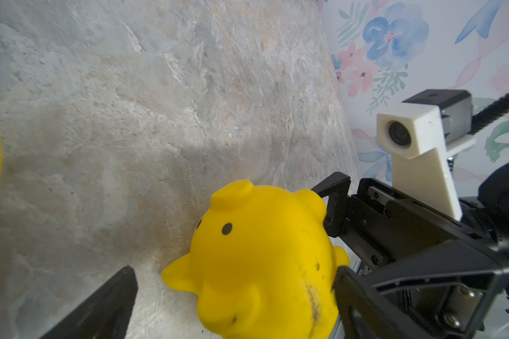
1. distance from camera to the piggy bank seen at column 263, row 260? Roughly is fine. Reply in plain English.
The piggy bank seen at column 263, row 260 sits 11 cm from the camera.
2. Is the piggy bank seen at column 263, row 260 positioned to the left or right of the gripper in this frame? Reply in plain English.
Horizontally, the piggy bank seen at column 263, row 260 is offset from the gripper to the right.
